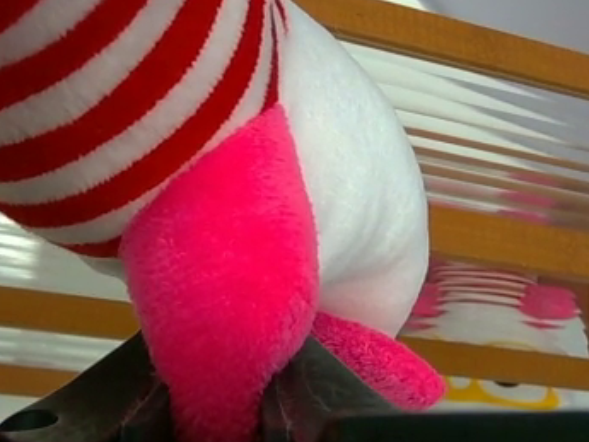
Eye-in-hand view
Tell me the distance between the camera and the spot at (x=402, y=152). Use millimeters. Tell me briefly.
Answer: About 149 mm.
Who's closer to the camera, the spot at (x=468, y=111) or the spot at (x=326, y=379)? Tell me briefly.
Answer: The spot at (x=326, y=379) is in front.
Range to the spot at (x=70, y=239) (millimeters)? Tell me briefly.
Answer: Depth: 107 mm.
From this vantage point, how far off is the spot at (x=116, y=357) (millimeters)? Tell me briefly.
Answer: Somewhere near 97 mm.
